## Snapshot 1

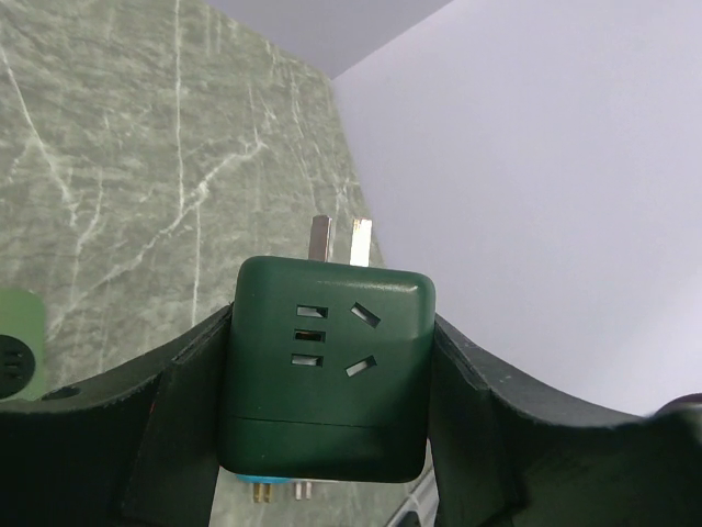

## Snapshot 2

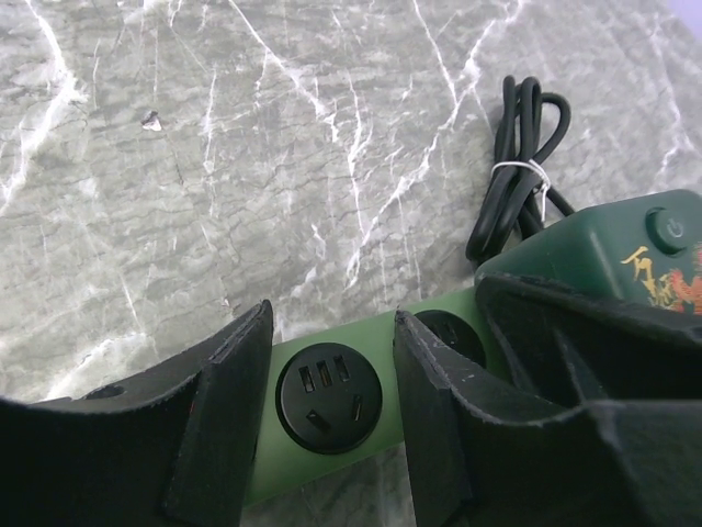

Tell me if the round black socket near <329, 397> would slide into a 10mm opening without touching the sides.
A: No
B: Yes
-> A: No
